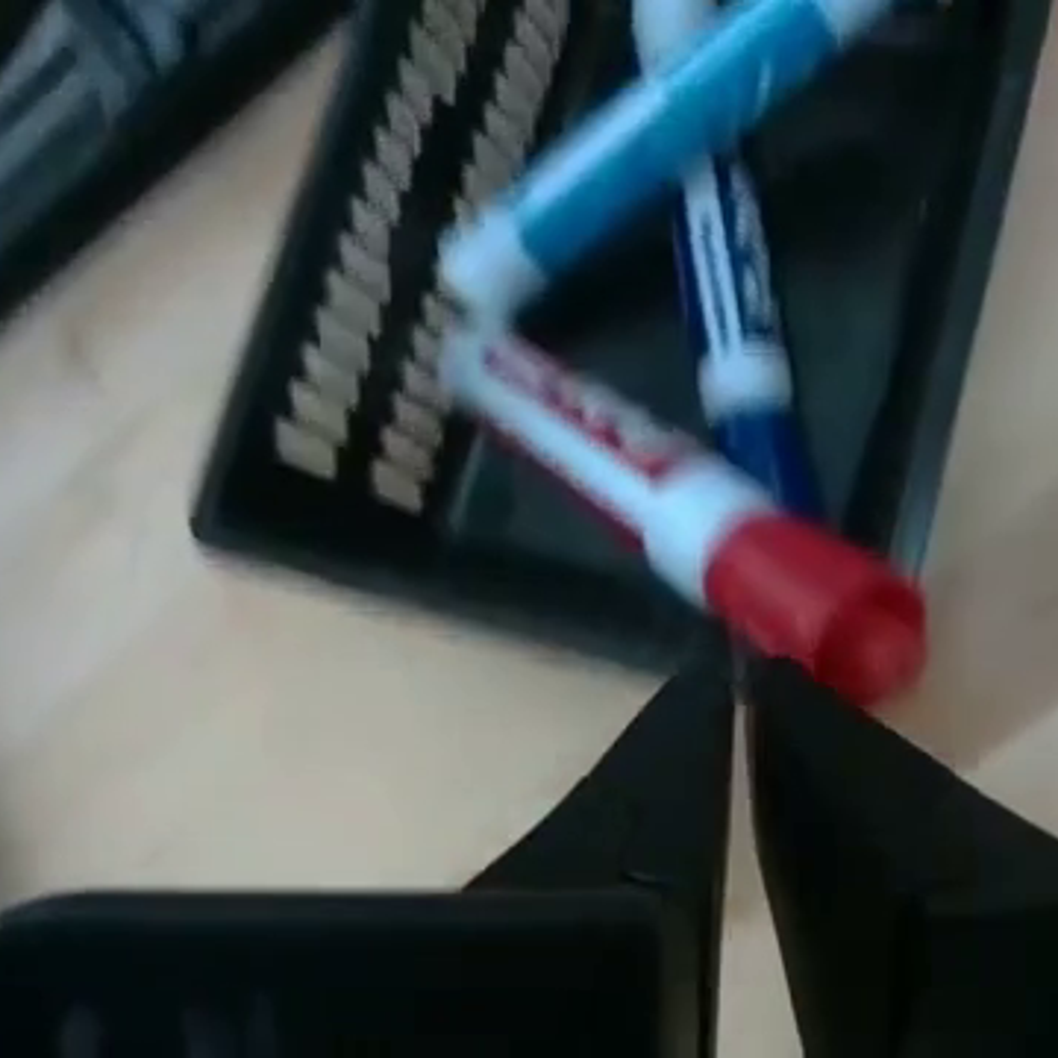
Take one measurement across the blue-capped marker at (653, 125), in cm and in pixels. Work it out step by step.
Real span: about 1.7 cm
Edges: (626, 92), (688, 170)
Span in pixels = sqrt((688 - 626)^2 + (170 - 92)^2) = 100 px
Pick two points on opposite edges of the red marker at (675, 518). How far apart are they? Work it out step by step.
Real span: about 1.7 cm
Edges: (650, 559), (716, 455)
Span in pixels = sqrt((716 - 650)^2 + (559 - 455)^2) = 123 px
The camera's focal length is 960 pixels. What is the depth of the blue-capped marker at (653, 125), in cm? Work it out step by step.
Depth = focal length * real span / span in pixels = 960 * 1.7 / 100 = 16.3 cm
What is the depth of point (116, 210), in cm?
24.0
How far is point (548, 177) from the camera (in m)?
0.171
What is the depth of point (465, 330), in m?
0.183
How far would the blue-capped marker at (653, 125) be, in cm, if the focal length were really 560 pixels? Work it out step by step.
Depth = focal length * real span / span in pixels = 560 * 1.7 / 100 = 9.5 cm
